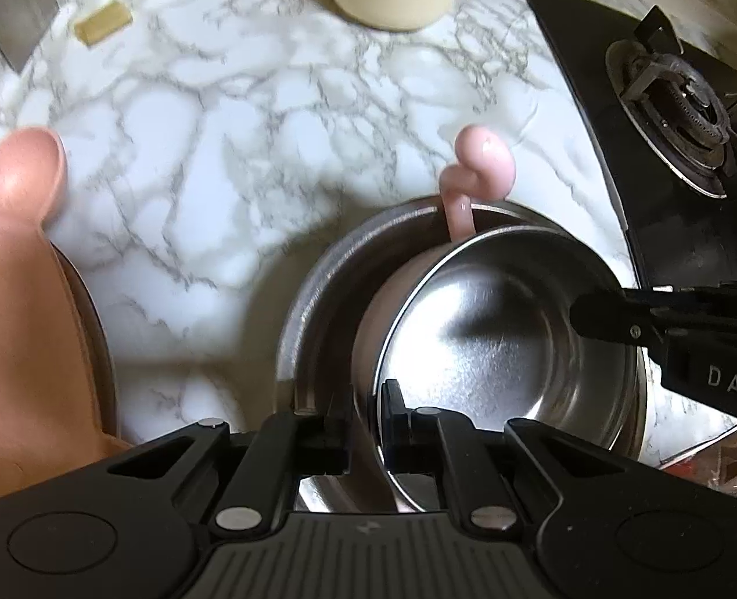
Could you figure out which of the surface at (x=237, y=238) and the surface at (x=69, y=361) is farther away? Farther: the surface at (x=237, y=238)
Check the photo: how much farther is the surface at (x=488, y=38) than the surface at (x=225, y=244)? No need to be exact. Estimated 9 cm.
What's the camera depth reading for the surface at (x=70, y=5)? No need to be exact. 27 cm or so.
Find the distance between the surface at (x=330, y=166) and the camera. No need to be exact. Estimated at 26 cm.
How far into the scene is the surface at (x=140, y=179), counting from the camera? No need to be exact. It's 24 cm away.
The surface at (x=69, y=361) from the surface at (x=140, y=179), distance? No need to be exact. Close to 13 cm.
